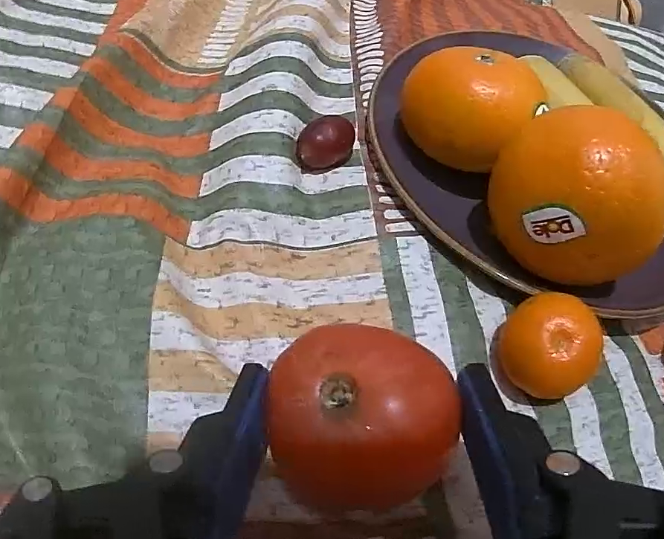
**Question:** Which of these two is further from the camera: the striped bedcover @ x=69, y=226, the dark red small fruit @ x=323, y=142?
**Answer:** dark red small fruit

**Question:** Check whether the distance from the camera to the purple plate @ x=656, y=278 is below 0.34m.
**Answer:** yes

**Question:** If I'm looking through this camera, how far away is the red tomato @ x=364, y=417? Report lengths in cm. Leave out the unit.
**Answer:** 9.5

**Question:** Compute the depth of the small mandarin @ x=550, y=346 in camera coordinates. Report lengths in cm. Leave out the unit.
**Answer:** 12.5

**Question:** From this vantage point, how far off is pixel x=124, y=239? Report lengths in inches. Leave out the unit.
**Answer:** 6.0

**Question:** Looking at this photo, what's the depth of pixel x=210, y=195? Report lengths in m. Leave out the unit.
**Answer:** 0.177

